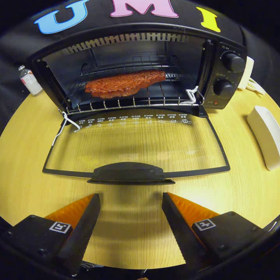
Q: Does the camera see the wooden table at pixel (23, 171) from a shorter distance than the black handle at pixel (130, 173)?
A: Nope.
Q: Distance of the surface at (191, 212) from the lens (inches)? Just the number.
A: 3.6
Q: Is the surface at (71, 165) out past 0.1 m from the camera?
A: Yep.
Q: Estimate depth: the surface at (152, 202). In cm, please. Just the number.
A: 15.6
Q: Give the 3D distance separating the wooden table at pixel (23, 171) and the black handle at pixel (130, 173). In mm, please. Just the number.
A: 282
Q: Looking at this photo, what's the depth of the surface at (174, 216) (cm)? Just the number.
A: 9.3
